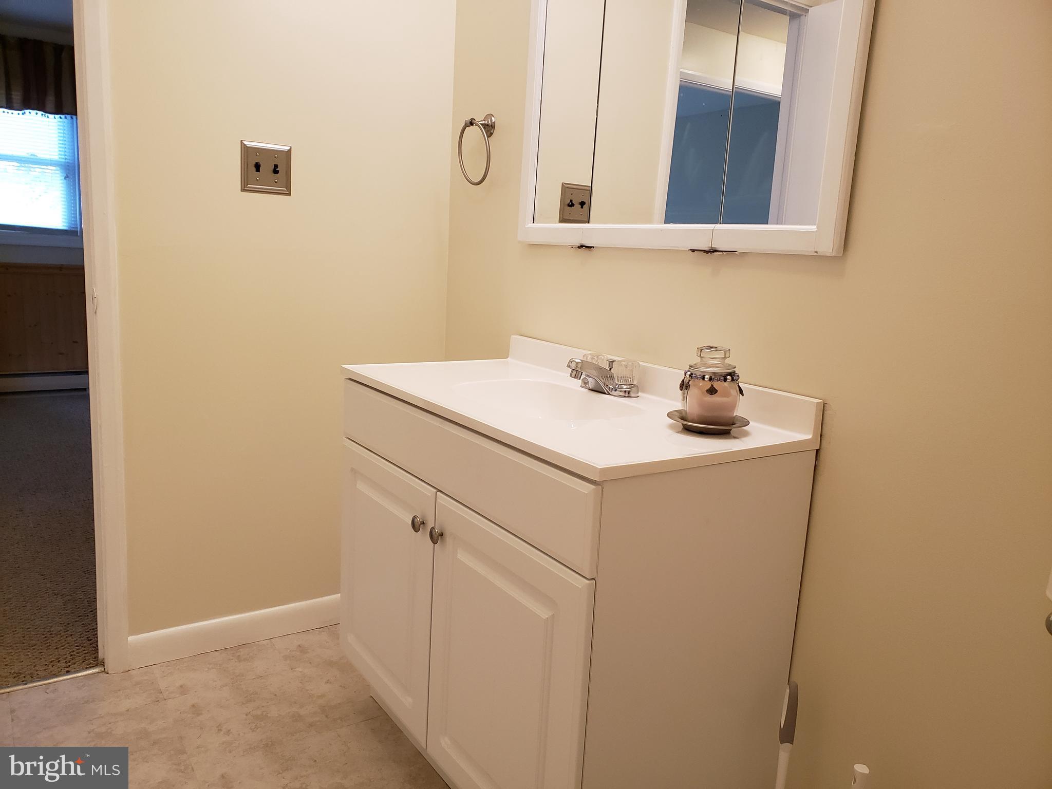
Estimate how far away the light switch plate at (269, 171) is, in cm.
199.6
